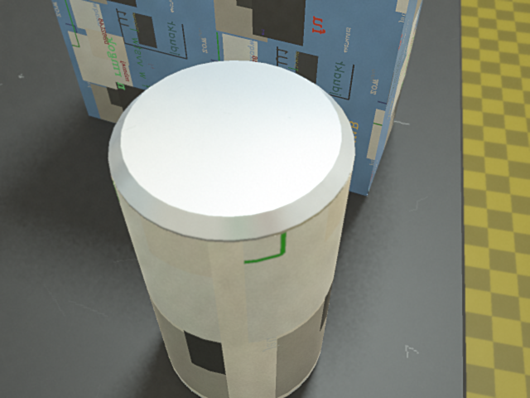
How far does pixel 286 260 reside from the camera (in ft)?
0.48

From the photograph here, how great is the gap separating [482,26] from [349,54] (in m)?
1.38

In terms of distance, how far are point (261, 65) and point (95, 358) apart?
0.477 ft

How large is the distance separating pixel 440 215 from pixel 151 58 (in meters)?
0.16

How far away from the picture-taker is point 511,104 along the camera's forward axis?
4.169 feet

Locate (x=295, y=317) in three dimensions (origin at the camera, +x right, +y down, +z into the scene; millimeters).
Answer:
(9, 36, 175)

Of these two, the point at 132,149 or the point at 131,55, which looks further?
the point at 131,55

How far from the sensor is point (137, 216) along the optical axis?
14.1 cm

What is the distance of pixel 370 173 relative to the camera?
0.28 meters

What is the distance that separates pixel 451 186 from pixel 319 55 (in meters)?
0.11

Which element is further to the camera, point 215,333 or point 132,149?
point 215,333

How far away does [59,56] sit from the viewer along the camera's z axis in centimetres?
36.8

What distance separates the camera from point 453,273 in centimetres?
26.5

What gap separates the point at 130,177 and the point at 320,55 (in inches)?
4.95

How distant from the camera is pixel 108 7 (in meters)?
0.26

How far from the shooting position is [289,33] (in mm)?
237

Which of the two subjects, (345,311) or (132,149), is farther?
(345,311)

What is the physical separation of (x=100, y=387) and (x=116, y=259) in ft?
0.20

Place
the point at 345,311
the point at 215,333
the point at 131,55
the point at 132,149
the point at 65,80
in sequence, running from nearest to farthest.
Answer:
the point at 132,149 < the point at 215,333 < the point at 345,311 < the point at 131,55 < the point at 65,80

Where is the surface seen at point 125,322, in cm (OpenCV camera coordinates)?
(-6.1, 5.4, 25.0)

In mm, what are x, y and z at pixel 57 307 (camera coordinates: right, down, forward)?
(-92, 48, 255)

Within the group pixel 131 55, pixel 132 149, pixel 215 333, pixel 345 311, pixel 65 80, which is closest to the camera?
pixel 132 149

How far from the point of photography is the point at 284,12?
0.23 meters
